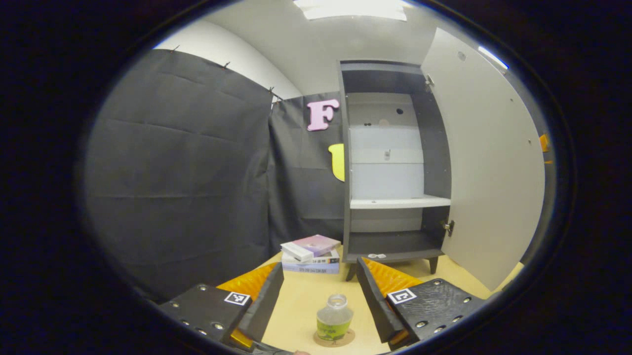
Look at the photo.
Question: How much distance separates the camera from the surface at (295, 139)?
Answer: 49.5 inches

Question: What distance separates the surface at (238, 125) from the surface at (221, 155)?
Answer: 12.2 inches

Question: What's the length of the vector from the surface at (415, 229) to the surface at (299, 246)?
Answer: 22.7 inches

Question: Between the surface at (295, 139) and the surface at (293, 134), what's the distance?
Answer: 2.5 inches

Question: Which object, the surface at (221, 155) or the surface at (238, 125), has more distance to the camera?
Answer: the surface at (238, 125)

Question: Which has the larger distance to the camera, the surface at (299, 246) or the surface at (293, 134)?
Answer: the surface at (293, 134)

